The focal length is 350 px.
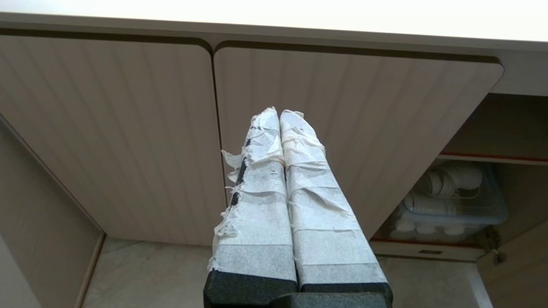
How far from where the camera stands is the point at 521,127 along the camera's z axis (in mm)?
968

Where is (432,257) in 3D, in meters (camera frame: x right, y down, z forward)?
(0.556, 0.366, 1.276)

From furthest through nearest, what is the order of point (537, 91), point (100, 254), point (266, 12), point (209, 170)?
point (100, 254), point (209, 170), point (537, 91), point (266, 12)

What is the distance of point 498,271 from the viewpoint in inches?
44.90

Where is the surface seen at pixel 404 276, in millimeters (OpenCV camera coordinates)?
(455, 433, 1268)

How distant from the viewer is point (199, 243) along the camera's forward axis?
4.073ft

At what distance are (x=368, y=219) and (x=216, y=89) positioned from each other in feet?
1.982

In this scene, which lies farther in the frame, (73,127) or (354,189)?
(354,189)

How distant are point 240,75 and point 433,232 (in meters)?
0.946

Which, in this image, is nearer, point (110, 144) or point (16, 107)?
point (16, 107)

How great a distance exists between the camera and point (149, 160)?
76.3cm

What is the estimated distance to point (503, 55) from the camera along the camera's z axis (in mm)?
497

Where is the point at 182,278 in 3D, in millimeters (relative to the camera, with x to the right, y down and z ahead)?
(-329, 445, 1232)

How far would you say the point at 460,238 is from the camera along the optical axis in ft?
3.934

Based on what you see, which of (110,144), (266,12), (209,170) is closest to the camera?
(266,12)

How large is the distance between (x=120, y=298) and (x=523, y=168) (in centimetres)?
133.4

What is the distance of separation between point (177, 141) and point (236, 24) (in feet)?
1.035

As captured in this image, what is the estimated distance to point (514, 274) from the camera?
107.5 cm

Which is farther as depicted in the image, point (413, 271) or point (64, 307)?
point (413, 271)

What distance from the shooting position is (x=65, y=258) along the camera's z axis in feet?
3.397

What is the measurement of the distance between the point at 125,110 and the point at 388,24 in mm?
460

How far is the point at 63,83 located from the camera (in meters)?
0.558

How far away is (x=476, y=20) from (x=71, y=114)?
0.687 m
